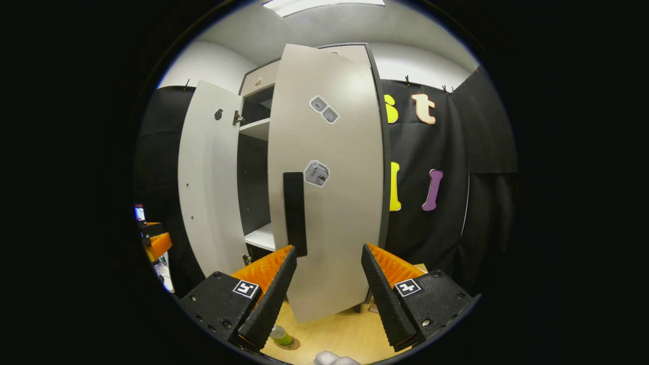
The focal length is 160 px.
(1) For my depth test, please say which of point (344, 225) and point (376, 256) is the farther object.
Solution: point (344, 225)
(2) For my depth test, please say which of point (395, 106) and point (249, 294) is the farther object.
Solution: point (395, 106)
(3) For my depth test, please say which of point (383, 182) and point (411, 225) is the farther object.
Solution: point (411, 225)
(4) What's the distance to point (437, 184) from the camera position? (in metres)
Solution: about 0.747 metres
